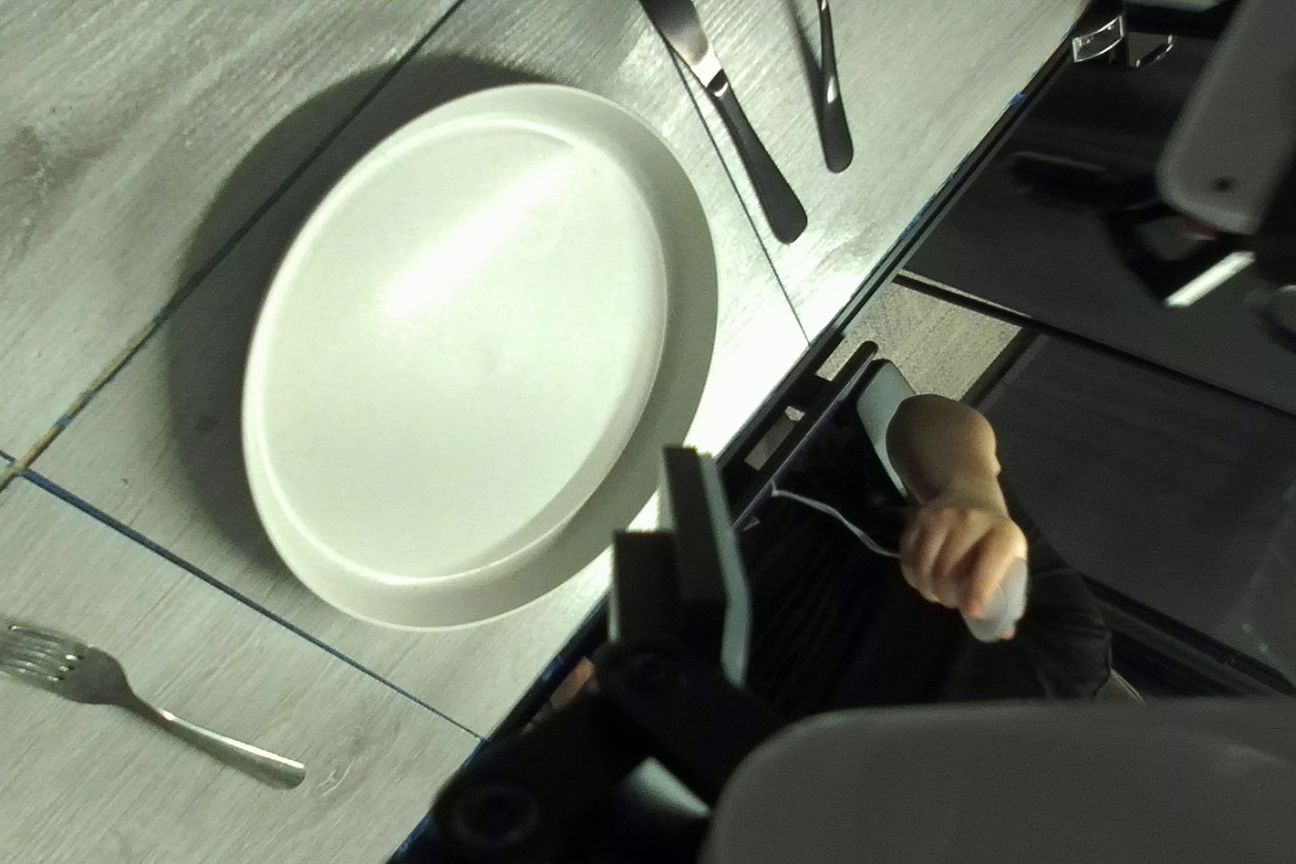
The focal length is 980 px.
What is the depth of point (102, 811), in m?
0.43
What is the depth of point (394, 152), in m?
0.38
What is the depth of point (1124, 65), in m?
0.68
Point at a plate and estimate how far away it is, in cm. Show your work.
Pixel: (473, 357)
Opposite edges: (337, 608), (621, 106)
Size in pixels = √((621 − 337)² + (608 − 106)²) = 577 px
Real size ≈ 25.1 cm
Distance = focal length × real size / size in pixels = 980 × 25.1 / 577 = 42.6 cm
